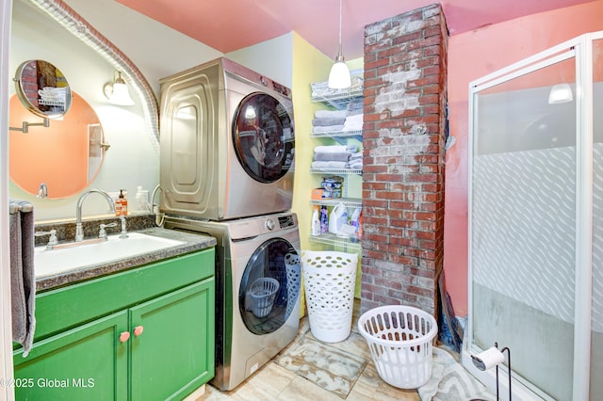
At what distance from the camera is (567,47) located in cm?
133

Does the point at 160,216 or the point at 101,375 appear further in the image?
the point at 160,216

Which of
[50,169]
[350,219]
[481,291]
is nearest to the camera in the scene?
[50,169]

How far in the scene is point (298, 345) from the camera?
2109mm

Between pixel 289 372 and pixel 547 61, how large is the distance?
2.28 metres

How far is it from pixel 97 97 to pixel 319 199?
69.4 inches

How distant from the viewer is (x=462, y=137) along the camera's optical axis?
230 centimetres

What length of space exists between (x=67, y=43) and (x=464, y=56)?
2.76 m

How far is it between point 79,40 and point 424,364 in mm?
2781

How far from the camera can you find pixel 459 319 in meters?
2.30

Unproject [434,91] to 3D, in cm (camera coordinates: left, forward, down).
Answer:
(-91, 191, -74)

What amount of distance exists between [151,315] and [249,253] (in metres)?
0.58

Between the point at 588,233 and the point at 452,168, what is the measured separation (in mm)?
1151

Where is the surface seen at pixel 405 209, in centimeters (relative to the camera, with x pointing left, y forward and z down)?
(-76, 205, 7)

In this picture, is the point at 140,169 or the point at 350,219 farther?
the point at 350,219

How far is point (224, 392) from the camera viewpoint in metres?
1.64

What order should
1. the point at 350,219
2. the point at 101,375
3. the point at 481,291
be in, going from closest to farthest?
the point at 101,375, the point at 481,291, the point at 350,219

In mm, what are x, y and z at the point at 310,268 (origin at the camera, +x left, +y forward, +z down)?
(-68, 2156, 522)

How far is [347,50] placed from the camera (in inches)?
102

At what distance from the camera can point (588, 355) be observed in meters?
1.27

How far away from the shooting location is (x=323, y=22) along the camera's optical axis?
2109 mm

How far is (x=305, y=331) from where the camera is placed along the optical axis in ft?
7.57

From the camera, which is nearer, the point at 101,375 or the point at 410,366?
the point at 101,375
